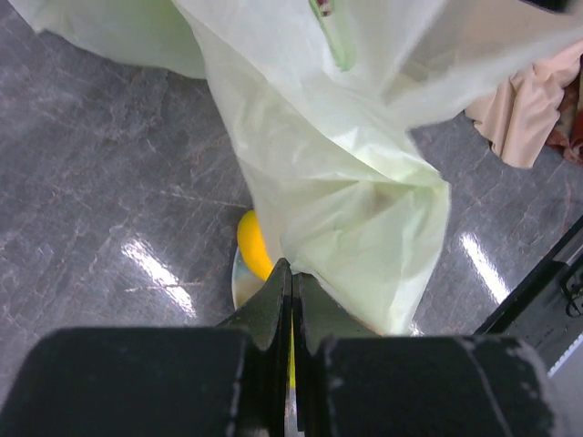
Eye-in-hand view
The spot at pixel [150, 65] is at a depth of 29.2 cm.
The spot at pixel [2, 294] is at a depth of 28.1 cm.
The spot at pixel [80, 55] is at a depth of 27.5 cm.
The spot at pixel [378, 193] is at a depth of 12.8 cm.
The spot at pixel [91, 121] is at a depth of 28.4 cm.
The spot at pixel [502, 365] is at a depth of 3.2 cm.
